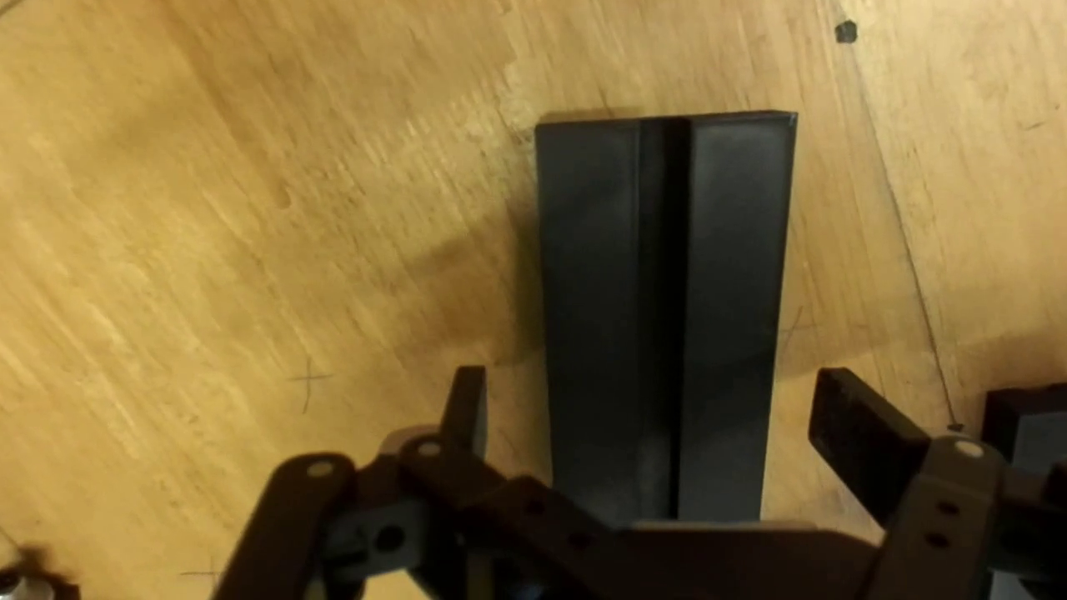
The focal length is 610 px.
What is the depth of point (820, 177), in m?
0.17
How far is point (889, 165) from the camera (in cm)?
16.3
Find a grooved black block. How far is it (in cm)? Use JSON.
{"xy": [664, 188], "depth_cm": 15.9}
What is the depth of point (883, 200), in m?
0.17
